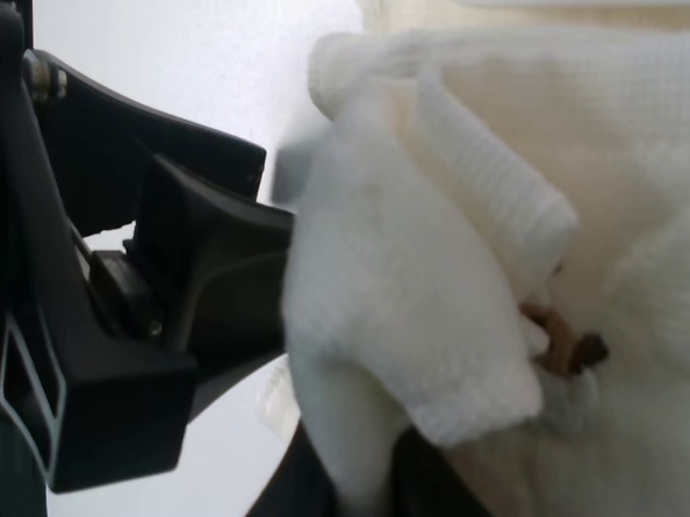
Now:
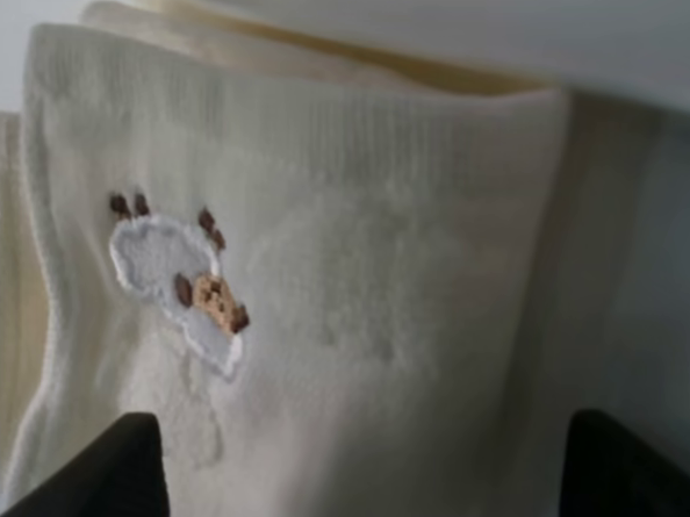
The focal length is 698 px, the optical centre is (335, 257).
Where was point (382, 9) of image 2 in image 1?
out of view
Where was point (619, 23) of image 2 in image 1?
out of view
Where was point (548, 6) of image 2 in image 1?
out of view
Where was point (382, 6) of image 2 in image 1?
out of view
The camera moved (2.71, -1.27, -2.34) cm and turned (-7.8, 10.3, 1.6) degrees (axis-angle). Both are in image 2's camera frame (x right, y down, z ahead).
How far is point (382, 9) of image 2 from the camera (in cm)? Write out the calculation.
Match in image 1: out of view, so can't triangulate
Depth by eye: about 12.4 cm
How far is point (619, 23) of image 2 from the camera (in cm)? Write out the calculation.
Match in image 1: out of view, so can't triangulate
Depth by eye: about 9.7 cm
